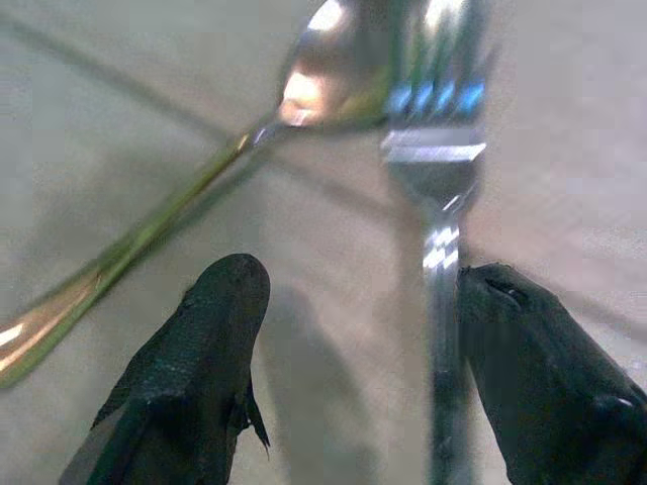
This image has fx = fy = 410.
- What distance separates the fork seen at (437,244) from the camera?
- roughly 0.120 metres
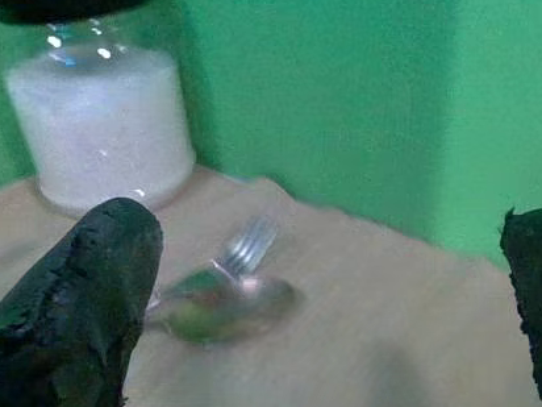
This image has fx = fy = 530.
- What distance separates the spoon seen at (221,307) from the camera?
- roughly 0.285 metres
